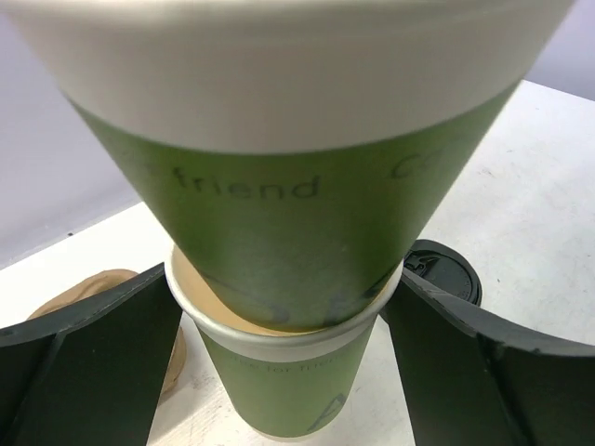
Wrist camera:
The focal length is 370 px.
Starting your eye at the lidless green cup near (x=294, y=135) in the image and moving it to the brown pulp cup carrier near (x=104, y=281), does your gaze move right or left?
Answer:
left
If the picture were flipped upside down, would the lidless green cup near (x=294, y=135) be below the outer cup near (x=288, y=383)?
Answer:
yes
If a photographer sorted just the brown pulp cup carrier near (x=104, y=281) and the outer cup near (x=288, y=383) into near and far layers, would the brown pulp cup carrier near (x=104, y=281) go in the foreground or the background?
Answer:
the background
If you were moving the brown pulp cup carrier near (x=104, y=281) instead, would you move it left or right, as the camera sees it, to put it dead centre?
Answer:
right
Which of the lidless green cup near (x=294, y=135) or the outer cup near (x=288, y=383) could the wrist camera touch with a longer straight move?
Answer:
the outer cup
With scissors working down from the picture's top, which of the lidless green cup near (x=294, y=135) or the brown pulp cup carrier near (x=104, y=281) do they reach first?
Answer:
the lidless green cup
